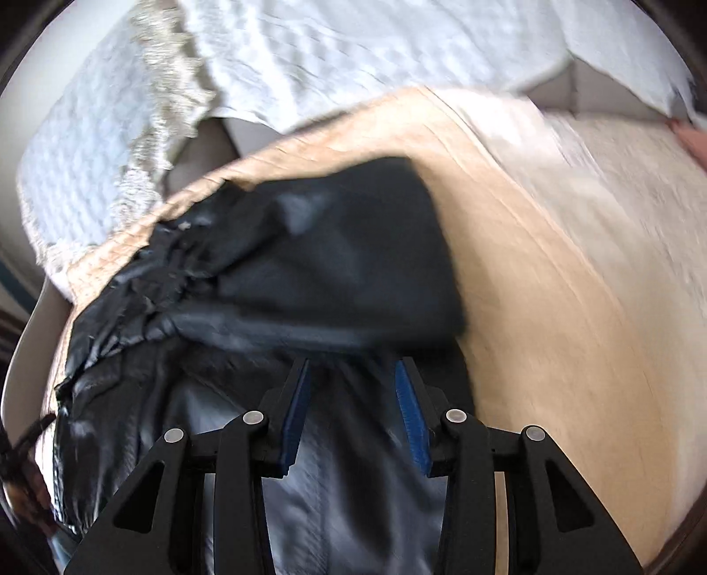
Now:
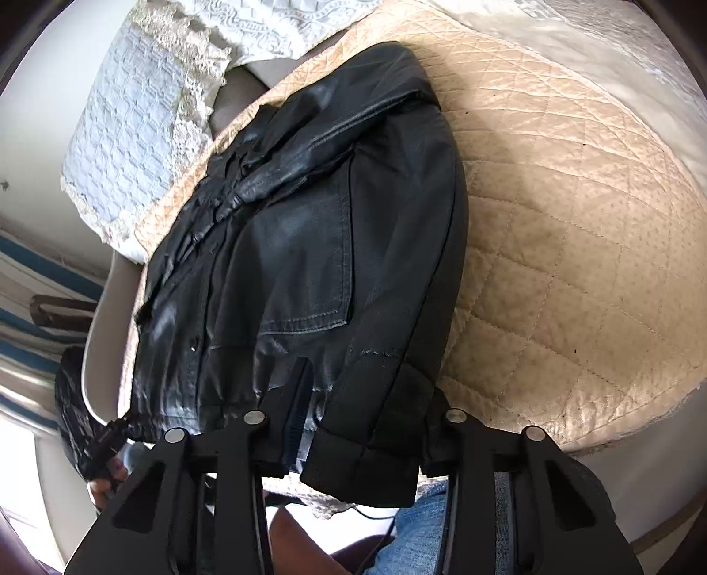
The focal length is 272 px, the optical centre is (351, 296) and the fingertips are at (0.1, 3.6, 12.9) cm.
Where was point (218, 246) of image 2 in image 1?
[147, 383]
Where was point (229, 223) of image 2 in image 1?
[159, 356]
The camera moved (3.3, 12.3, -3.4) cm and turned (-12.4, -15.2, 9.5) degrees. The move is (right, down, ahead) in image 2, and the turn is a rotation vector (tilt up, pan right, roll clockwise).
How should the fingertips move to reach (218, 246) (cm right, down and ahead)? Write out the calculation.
Same point in image 1: (147, 383)
Lens distortion: too large to triangulate
Depth by eye ~ 29.5 cm
Right of the camera ~ -16.0 cm
Down from the camera ~ -6.0 cm
From the fingertips = (right, down, depth) - fingertips = (-16.0, -6.0, 29.5) - (0.1, 3.6, 12.9) = (-16.1, -9.6, 16.6) cm
Would the fingertips close on that exact spot? no
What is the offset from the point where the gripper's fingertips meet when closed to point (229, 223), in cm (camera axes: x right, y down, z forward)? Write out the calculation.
Same point in image 1: (159, 356)
Lens distortion: too large to triangulate
Depth by eye ~ 30.5 cm
Right of the camera ~ -15.3 cm
Down from the camera ~ -9.2 cm
From the fingertips = (right, down, depth) - fingertips = (-15.3, -9.2, 30.5) - (0.1, 3.6, 12.9) = (-15.4, -12.8, 17.6) cm
Would the fingertips close on that exact spot? no
